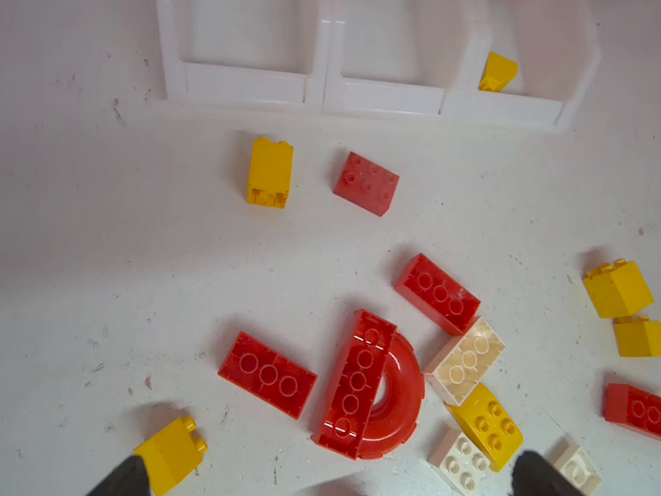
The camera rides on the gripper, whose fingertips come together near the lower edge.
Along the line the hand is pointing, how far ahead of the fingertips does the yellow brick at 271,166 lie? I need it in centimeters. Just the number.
23.7
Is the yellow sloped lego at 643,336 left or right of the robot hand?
right
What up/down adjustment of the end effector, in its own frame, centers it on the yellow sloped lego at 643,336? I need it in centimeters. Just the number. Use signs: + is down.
12.4
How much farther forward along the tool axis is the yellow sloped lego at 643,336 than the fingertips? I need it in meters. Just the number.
0.216
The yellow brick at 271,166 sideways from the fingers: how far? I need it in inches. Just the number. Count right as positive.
-1.6
